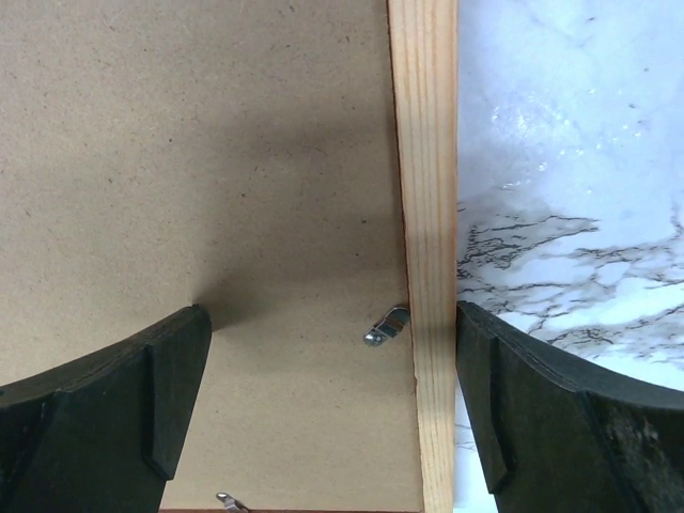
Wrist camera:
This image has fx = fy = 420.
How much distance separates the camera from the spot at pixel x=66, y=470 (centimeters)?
Around 7.3 cm.

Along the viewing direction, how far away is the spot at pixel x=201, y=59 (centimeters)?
Around 11.1 cm.

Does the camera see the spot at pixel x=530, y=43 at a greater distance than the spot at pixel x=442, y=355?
No.

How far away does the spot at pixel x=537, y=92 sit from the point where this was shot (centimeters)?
Around 11.1 cm.

